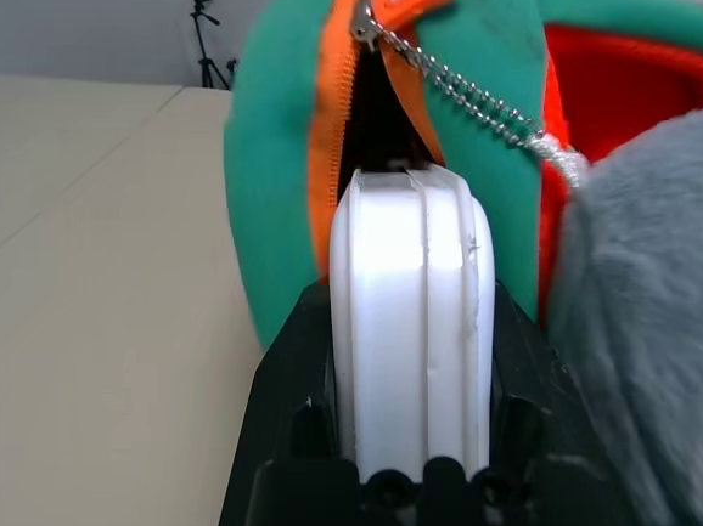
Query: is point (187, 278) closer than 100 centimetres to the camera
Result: Yes.
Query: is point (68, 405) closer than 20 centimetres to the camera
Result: No.
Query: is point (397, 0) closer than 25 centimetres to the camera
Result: Yes.
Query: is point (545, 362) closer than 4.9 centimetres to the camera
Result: No.
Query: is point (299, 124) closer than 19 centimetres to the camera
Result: Yes.
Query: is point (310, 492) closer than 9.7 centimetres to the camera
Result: Yes.
